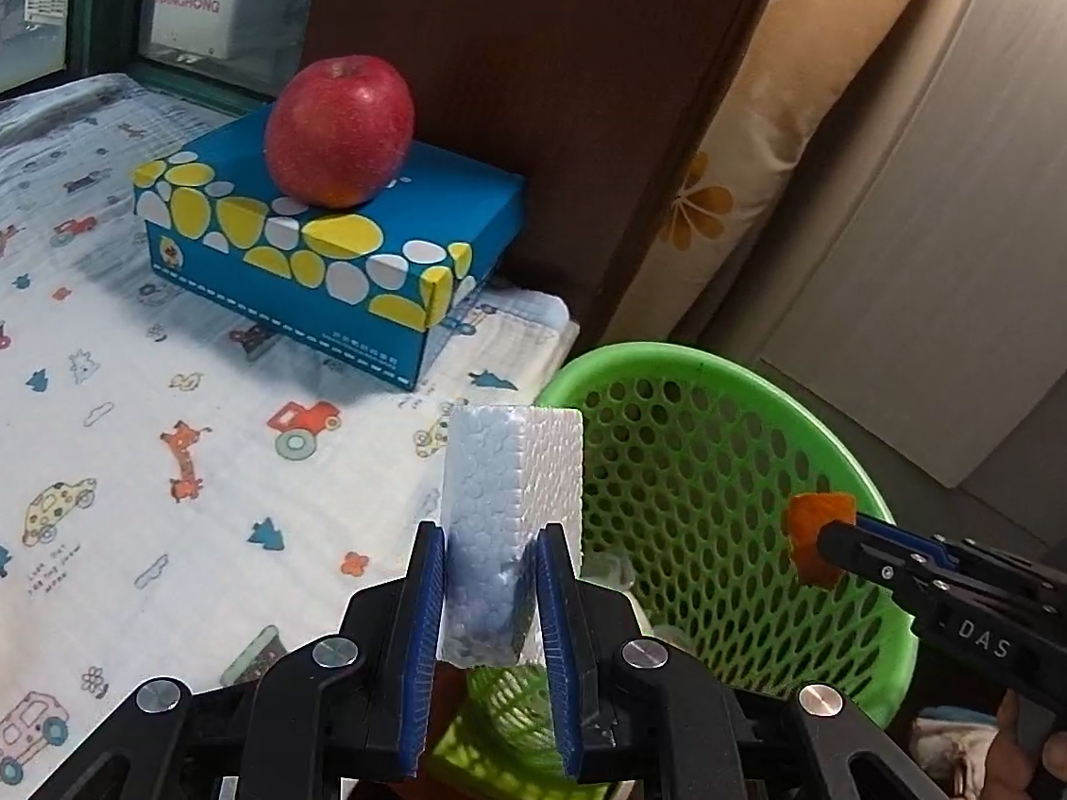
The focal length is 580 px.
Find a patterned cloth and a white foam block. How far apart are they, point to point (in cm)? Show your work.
Patterned cloth: pixel (180, 489), depth ≈ 26.1 cm
White foam block: pixel (511, 459), depth ≈ 12.2 cm
Gap in the image plane ≈ 16.4 cm
Depth gap = 26.1 − 12.2 = 13.9 cm
Distance = √(gap in the image plane² + depth gap²) = √(16.4² + 13.9²) = 21.5 cm
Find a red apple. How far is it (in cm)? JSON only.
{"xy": [337, 139], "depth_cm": 27.0}
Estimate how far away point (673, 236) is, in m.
0.69
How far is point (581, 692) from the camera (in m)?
0.07
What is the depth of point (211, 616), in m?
0.22
